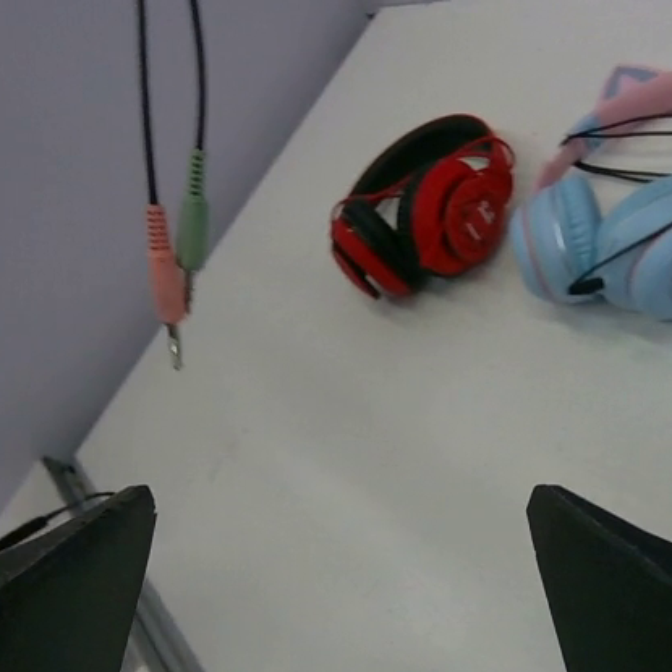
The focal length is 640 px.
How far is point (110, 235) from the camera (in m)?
0.768
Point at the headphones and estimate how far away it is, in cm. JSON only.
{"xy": [447, 170], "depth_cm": 47.3}
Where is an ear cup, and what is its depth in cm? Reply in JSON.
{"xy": [556, 225], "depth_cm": 39.0}
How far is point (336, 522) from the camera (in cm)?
49.7
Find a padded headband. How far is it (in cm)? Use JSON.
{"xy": [436, 138], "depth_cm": 58.4}
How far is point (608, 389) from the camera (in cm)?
40.7
